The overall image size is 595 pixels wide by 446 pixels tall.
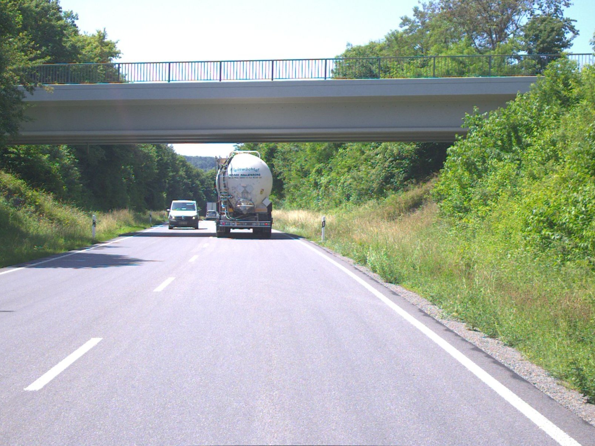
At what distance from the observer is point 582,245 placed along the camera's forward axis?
97.3ft

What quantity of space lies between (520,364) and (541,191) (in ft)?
91.0

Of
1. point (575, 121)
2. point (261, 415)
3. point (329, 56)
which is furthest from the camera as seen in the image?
point (329, 56)

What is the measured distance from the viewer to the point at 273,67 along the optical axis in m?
59.7

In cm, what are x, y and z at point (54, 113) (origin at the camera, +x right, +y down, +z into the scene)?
(-1213, -544, 6339)

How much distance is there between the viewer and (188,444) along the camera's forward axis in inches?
321

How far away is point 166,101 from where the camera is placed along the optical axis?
6215cm

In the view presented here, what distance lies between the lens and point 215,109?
203 feet

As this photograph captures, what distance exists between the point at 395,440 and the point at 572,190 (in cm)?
2488

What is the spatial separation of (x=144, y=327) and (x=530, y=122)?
31703 mm

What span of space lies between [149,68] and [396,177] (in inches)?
749

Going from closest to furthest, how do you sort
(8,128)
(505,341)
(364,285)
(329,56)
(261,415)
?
(261,415), (505,341), (364,285), (8,128), (329,56)

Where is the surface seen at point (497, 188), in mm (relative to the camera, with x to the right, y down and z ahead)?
(6849, -1170, 43648)

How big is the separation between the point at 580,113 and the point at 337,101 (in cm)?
1653

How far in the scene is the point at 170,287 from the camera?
2247cm

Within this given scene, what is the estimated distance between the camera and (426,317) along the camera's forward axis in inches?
667

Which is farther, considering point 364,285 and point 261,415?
point 364,285

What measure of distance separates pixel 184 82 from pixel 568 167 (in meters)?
28.3

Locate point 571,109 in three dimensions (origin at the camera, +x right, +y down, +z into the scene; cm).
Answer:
(1037, -425, 4821)

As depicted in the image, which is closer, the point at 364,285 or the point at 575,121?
the point at 364,285

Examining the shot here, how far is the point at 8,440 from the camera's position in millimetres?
8127

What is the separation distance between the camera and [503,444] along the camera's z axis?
8091 mm
